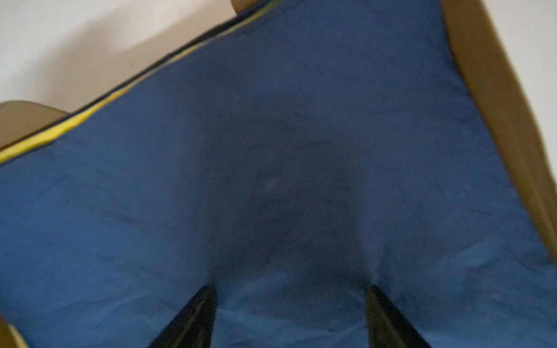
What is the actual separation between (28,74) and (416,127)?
20.6 centimetres

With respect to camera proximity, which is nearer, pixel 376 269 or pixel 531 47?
pixel 376 269

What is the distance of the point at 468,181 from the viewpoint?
0.08 metres

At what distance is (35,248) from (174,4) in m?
0.12

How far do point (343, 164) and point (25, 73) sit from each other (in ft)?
0.61

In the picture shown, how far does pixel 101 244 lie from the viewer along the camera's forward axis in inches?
3.68

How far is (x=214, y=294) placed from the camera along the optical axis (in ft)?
0.30

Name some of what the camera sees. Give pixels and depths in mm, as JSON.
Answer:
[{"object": "blue sheet", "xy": [274, 112], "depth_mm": 84}]

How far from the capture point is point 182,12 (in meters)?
0.13

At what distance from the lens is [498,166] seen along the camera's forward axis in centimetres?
7.6

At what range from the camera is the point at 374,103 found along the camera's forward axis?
0.08 meters

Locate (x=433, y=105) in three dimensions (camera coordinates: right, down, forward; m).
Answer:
(0.054, -0.022, 0.076)

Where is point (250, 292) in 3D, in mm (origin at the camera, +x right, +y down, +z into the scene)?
(-10, 43, 89)

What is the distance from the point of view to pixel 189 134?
0.09 meters

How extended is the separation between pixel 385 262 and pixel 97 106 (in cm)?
12.3

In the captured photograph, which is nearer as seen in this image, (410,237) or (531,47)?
(410,237)

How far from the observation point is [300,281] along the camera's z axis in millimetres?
87
